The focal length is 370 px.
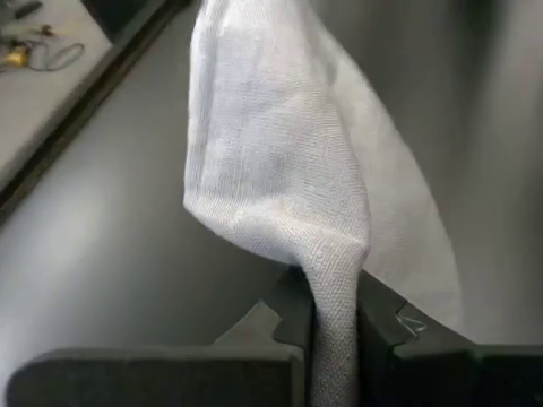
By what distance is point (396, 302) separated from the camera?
7.4 cm

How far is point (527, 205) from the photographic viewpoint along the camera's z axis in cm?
25.8

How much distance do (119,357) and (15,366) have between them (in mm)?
344

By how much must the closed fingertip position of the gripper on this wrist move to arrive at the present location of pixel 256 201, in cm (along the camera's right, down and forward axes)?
(-2.0, -2.1, 0.2)

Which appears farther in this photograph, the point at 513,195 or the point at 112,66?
the point at 112,66

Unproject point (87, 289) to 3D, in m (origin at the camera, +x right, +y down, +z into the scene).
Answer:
(-0.156, 0.074, 0.316)

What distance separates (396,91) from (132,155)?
0.883 ft

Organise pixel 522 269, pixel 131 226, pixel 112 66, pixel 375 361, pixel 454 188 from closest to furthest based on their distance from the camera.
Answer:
pixel 375 361, pixel 522 269, pixel 454 188, pixel 131 226, pixel 112 66

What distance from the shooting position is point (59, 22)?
7.637 ft

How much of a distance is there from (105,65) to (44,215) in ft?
0.652

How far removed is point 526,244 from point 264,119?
230mm

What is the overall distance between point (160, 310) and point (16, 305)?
14.0 cm

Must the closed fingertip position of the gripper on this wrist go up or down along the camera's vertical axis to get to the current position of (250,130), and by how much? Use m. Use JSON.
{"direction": "up", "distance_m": 0.043}

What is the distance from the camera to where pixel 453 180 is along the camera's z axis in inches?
11.12

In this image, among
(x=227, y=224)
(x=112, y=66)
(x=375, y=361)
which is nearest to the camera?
(x=375, y=361)

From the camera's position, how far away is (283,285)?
0.084 meters

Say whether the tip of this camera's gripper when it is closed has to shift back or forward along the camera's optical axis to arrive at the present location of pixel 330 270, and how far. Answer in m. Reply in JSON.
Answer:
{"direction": "back", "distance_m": 0.023}

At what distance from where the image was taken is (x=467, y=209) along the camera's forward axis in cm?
26.8

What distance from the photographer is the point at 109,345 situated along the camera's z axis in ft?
0.943

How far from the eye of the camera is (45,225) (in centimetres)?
36.4

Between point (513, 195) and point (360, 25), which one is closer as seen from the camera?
point (513, 195)

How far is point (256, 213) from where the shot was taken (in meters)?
0.108

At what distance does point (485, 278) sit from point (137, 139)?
345mm

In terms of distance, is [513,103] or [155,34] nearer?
[513,103]

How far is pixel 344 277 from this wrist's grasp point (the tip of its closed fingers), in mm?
25

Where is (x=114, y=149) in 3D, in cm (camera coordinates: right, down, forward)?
(-16.4, -5.6, 39.3)

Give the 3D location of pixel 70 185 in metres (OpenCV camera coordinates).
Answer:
(-0.204, -0.018, 0.382)
